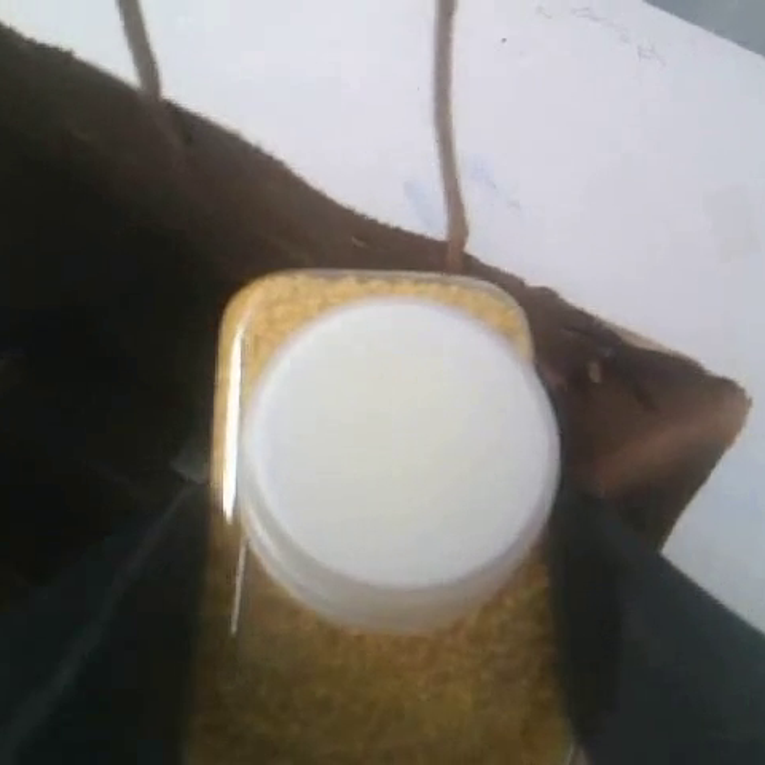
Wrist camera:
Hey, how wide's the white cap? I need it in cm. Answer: 4.3 centimeters
